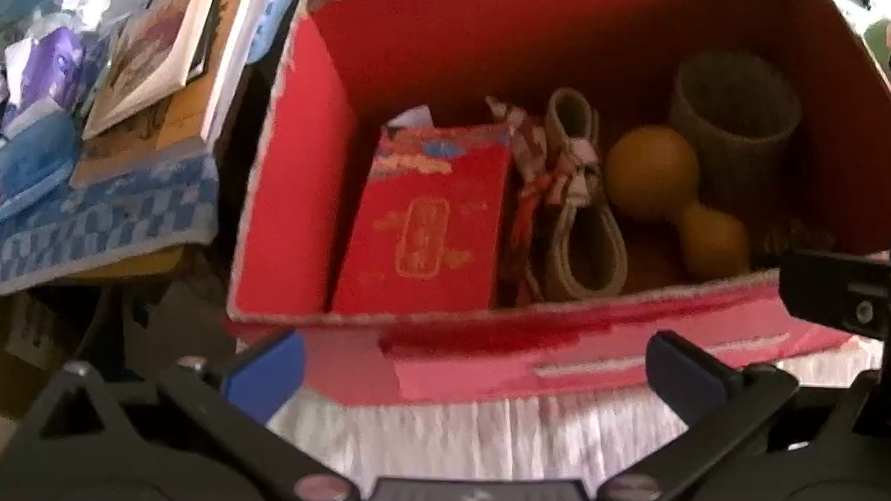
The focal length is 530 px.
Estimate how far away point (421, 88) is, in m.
0.326
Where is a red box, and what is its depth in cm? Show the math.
Position in the image: (426, 228)
Edges: (357, 211), (499, 228)
Size in the image = sqrt((499 - 357)^2 + (228 - 211)^2) = 143 px
Real size ≈ 7.8 cm
Depth = focal length * real size / size in the image = 530 * 7.8 / 143 = 28.9 cm
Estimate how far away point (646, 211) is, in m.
0.276
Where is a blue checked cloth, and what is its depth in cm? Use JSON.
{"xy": [73, 231], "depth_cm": 38.5}
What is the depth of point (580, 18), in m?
0.284
